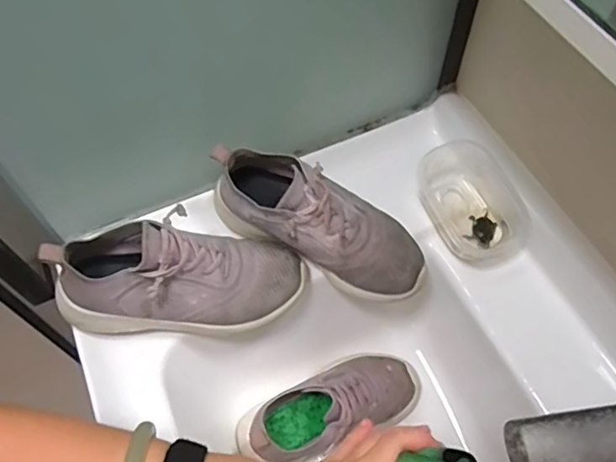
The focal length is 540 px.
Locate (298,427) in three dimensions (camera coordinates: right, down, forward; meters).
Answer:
(-0.010, 0.211, 0.580)

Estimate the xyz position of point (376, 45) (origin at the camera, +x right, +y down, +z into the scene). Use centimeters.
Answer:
(7.2, -19.5, 56.5)

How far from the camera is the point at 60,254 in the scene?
45.3 centimetres

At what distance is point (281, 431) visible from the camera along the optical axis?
0.576m

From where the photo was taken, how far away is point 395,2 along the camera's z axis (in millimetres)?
536

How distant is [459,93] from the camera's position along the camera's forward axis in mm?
638

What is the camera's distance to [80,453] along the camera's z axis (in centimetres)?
32.7

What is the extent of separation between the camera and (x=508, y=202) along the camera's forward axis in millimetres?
569

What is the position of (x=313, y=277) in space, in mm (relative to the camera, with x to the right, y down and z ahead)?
(6, 48, 557)

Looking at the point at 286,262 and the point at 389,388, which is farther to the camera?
the point at 389,388

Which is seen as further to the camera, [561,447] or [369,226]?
[369,226]

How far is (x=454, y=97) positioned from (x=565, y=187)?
0.576 feet

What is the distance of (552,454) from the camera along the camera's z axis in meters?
0.310

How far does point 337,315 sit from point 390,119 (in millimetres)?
238

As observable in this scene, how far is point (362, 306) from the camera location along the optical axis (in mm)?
622

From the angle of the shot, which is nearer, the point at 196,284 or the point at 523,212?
the point at 196,284

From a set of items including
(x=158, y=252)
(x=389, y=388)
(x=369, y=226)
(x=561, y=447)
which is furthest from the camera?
(x=389, y=388)

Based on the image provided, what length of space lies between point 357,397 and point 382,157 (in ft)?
0.912

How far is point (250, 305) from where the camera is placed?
506 mm

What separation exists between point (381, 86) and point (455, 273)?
222mm

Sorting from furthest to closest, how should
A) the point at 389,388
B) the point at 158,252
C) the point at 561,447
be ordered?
1. the point at 389,388
2. the point at 158,252
3. the point at 561,447

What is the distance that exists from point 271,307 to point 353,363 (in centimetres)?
14.9

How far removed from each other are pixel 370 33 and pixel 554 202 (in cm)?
25.5
